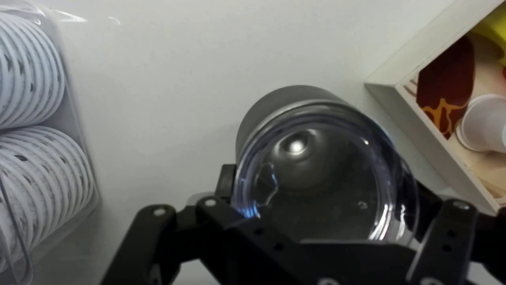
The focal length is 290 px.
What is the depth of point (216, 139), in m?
0.266
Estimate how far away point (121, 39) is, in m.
0.247
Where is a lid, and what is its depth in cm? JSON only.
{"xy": [324, 174], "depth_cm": 20.3}
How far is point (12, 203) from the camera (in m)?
0.191
